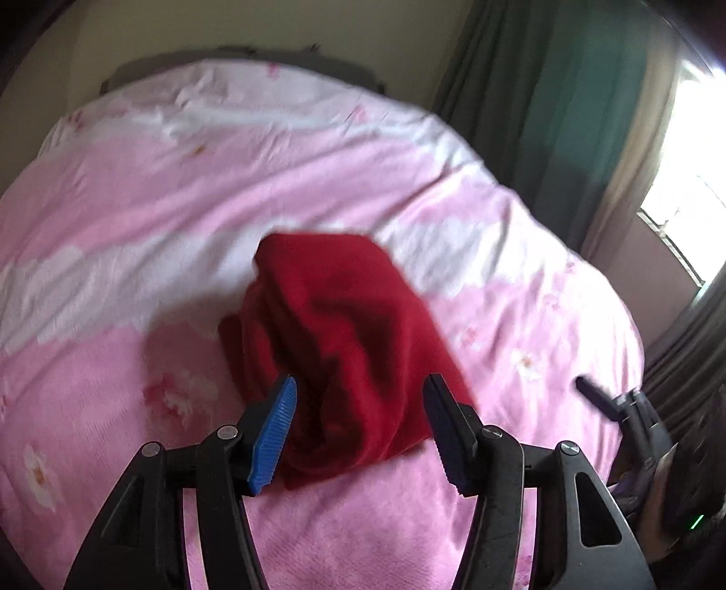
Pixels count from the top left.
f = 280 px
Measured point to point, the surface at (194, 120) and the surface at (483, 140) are one thousand nine hundred twenty-eight millimetres apart.
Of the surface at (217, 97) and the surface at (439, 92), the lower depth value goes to the surface at (217, 97).
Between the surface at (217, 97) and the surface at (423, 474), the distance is seven hundred twenty-six millimetres.
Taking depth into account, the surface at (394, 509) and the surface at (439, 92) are two thousand six hundred twenty millimetres apart.
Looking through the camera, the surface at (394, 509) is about one hundred eighty millimetres away.
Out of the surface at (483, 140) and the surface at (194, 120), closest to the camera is the surface at (194, 120).
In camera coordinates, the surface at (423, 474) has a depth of two hundred nine millimetres.
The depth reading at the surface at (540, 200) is one thousand three hundred forty-seven millimetres.
